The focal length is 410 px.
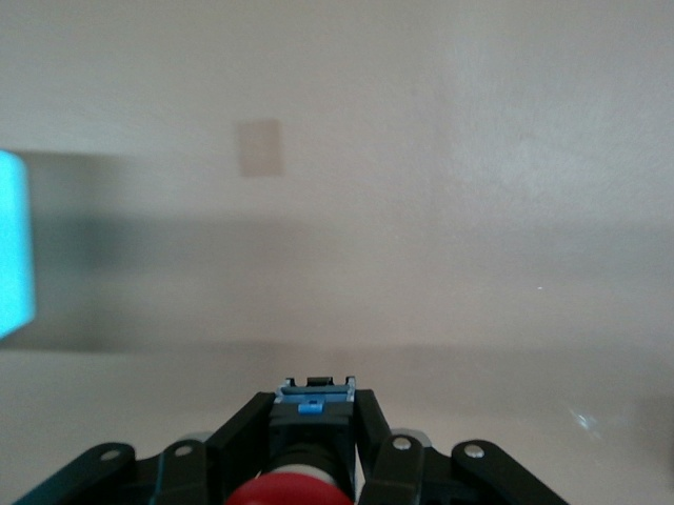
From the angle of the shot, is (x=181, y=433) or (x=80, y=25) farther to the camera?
(x=181, y=433)

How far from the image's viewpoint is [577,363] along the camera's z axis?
0.770ft

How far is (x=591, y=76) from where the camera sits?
21.2cm

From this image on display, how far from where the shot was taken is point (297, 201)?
0.719 ft

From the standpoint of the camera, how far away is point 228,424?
0.130 m

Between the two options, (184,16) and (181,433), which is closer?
(184,16)

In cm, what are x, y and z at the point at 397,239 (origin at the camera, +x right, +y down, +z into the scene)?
(3.1, -1.0, 22.3)

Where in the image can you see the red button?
(293, 492)

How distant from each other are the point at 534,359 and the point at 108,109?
0.270 m

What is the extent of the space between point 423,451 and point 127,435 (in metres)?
0.198

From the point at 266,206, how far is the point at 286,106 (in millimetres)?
53

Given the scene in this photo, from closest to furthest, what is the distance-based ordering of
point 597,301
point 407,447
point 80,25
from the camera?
point 407,447
point 80,25
point 597,301

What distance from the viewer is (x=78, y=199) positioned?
0.712 feet

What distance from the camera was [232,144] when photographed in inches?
8.44

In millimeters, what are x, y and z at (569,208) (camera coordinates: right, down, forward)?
(125, -26, 222)

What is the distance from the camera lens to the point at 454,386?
235 millimetres

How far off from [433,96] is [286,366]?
0.550 feet

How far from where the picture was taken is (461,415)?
23.8 cm
